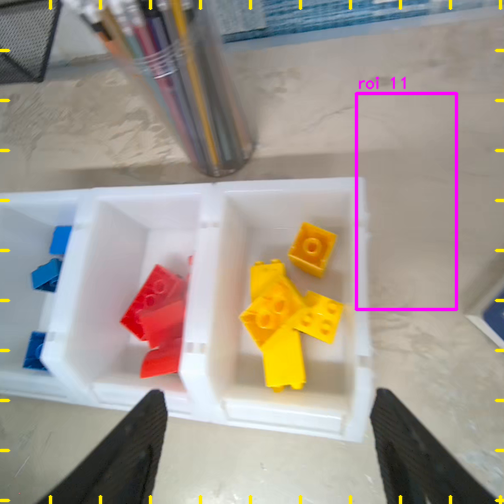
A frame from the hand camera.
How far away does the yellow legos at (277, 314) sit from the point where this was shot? about 8.8 inches
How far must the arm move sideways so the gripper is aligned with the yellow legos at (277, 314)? right: 0.3 inches
